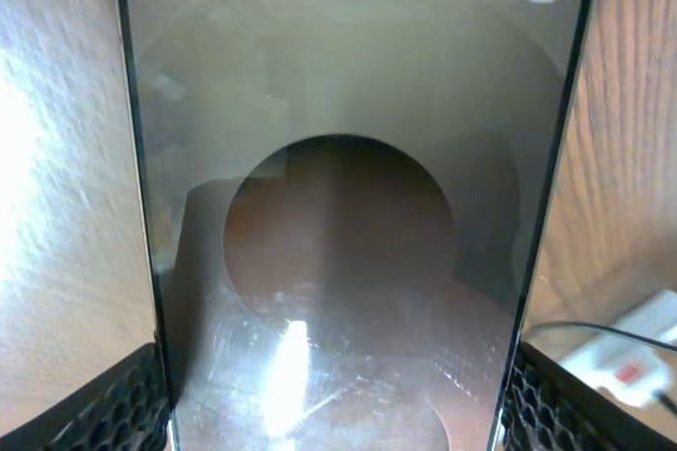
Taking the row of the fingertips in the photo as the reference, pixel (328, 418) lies below it.
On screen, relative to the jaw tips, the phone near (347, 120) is higher.
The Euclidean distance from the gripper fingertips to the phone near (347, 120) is 6 centimetres.
